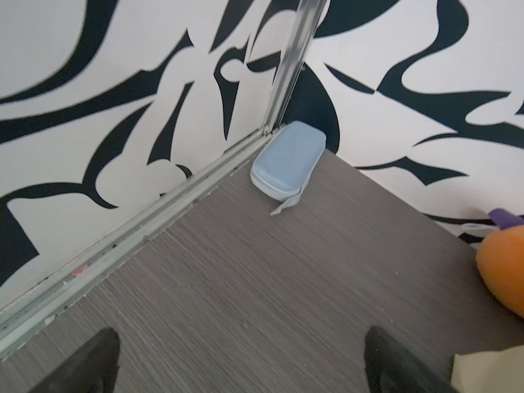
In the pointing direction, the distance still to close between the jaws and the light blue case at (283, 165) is 310 millimetres.
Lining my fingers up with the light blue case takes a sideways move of 73 millimetres right.
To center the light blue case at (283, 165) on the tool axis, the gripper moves 73 millimetres right and 43 millimetres down.
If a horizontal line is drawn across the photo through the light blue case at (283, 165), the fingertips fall below it.
